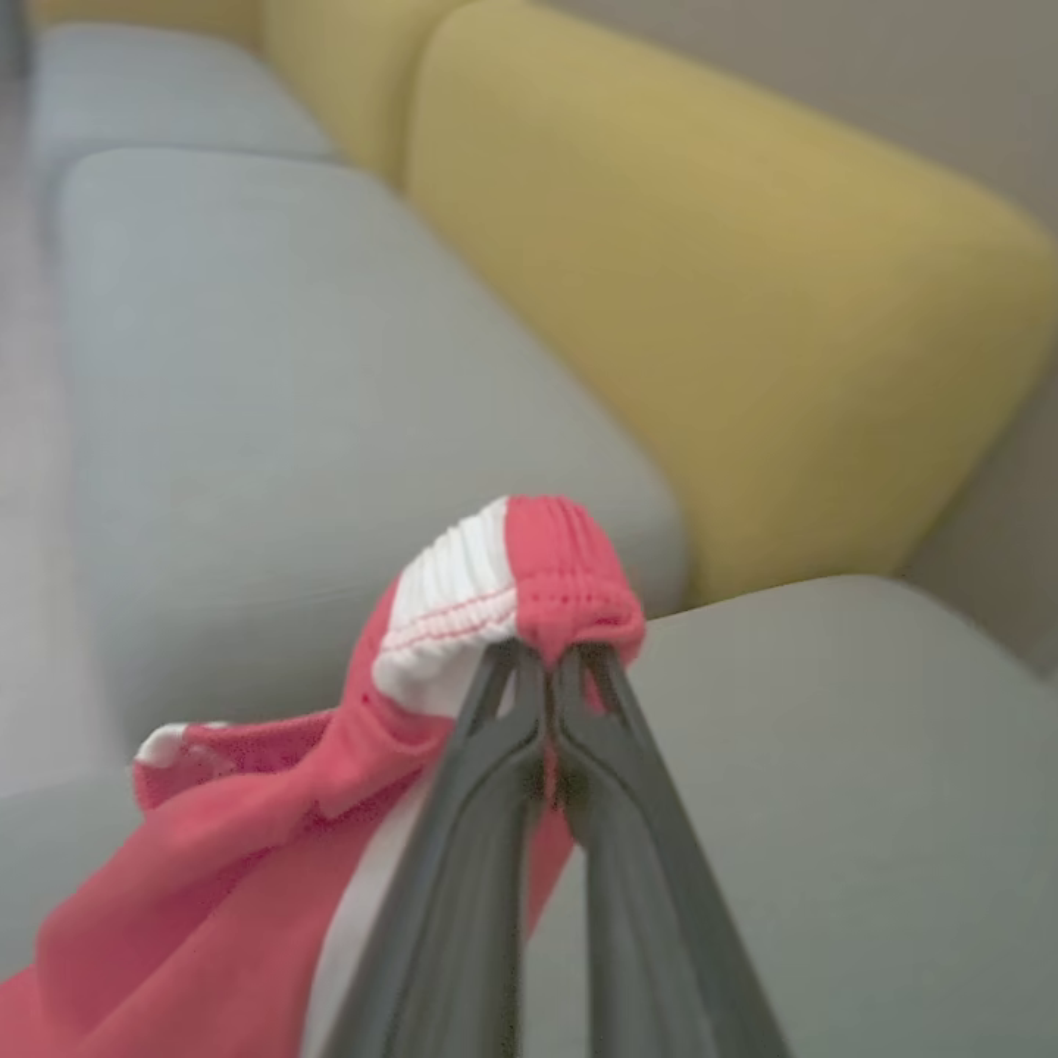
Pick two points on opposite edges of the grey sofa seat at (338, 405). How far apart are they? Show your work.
True span: about 55.8 cm
Endpoints: (74, 457), (559, 363)
Span in pixels = sqrt((559 - 74)^2 + (457 - 363)^2) = 494 px
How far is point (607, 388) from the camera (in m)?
0.937
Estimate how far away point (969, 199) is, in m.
0.664
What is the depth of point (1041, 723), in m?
0.602
